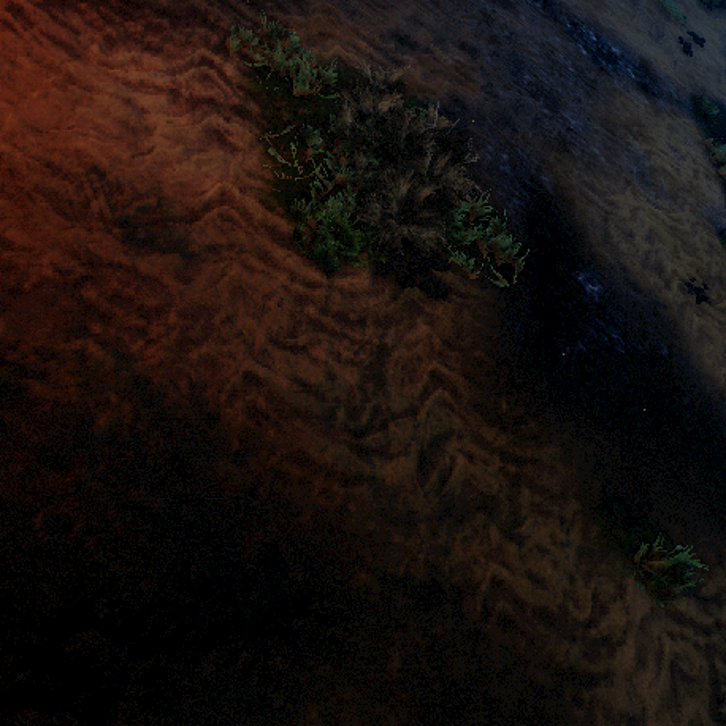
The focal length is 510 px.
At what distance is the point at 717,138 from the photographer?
9.90 m

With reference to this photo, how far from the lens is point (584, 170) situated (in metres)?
6.47

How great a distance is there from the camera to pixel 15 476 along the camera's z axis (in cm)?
220

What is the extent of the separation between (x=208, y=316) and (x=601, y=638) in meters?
3.32

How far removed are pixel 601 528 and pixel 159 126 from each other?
435cm

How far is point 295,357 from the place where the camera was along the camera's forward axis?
10.6ft

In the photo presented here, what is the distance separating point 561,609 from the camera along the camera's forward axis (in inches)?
136

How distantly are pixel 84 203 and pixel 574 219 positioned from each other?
499 cm

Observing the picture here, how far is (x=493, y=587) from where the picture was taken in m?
3.25

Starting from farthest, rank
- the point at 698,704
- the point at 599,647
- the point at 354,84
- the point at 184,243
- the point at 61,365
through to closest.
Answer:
the point at 354,84
the point at 698,704
the point at 599,647
the point at 184,243
the point at 61,365

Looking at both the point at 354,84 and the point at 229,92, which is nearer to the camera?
the point at 229,92

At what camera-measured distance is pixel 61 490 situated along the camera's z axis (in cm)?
227

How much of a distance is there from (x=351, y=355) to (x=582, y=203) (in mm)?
4112

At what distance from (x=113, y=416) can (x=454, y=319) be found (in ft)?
8.68

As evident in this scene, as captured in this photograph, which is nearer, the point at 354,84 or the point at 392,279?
the point at 392,279

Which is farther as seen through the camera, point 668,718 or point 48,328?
point 668,718

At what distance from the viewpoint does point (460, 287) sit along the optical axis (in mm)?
4323

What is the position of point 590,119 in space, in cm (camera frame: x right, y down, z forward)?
(321, -349, 752)

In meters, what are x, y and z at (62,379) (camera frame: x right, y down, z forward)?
(-1.54, 0.08, 2.46)

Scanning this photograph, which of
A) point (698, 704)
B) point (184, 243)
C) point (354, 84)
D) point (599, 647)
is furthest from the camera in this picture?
point (354, 84)

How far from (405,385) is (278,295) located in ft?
3.55

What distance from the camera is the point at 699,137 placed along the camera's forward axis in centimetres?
992

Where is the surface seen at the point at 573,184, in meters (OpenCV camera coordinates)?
(2.43, -2.10, 6.14)
